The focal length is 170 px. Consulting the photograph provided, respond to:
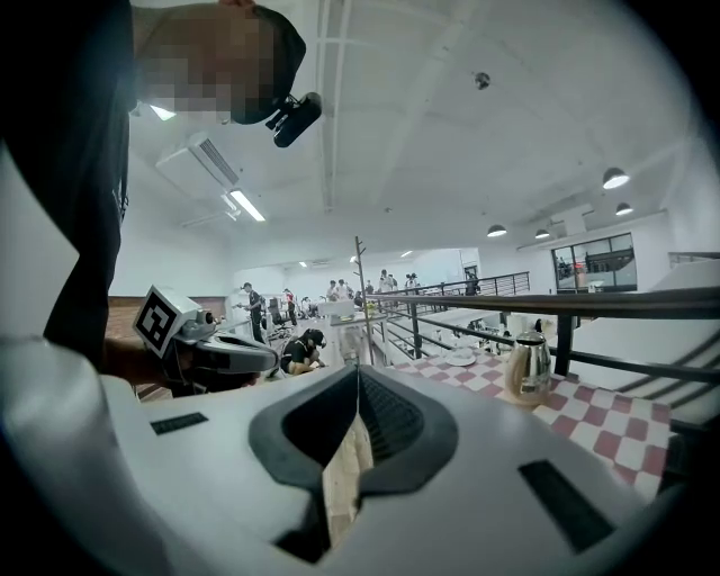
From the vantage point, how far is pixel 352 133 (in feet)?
7.01

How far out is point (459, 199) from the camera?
156.48 inches

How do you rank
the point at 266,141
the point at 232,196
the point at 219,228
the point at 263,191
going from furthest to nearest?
the point at 219,228, the point at 263,191, the point at 232,196, the point at 266,141

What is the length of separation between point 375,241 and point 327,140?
2.77m

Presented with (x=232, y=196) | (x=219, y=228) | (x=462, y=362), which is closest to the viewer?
(x=462, y=362)

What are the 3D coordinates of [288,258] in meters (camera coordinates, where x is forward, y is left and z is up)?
(4.308, 1.963, 0.744)

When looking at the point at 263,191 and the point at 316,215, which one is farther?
the point at 316,215

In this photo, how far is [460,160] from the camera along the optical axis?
2.71 meters

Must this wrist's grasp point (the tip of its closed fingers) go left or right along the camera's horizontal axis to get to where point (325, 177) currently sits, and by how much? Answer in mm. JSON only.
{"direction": "left", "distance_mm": 691}

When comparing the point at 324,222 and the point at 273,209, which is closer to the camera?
the point at 273,209

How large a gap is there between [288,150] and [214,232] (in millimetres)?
3032

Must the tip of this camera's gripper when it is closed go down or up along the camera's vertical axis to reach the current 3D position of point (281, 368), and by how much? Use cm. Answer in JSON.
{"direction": "down", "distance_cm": 109.9}

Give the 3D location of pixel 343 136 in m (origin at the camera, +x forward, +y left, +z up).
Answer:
(2.178, 0.285, 2.388)

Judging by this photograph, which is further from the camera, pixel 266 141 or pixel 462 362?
pixel 266 141

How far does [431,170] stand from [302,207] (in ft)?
10.37

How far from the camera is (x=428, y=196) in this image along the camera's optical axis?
13.386ft

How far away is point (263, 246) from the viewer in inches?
165.19

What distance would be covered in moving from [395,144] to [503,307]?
3147 millimetres

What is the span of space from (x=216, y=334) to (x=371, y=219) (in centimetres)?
464.0

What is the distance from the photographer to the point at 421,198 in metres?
4.18

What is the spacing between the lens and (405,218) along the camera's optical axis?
14.668 feet

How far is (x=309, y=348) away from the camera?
7.004ft

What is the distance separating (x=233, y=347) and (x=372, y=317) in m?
2.28

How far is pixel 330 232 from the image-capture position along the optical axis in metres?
4.37

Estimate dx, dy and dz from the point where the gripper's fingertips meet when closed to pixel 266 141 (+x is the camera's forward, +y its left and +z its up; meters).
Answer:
(1.758, 1.422, 2.222)

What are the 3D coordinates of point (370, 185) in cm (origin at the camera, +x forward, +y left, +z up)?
(357.1, -21.2, 233.5)

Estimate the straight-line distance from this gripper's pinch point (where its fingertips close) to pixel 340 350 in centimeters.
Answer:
357.4
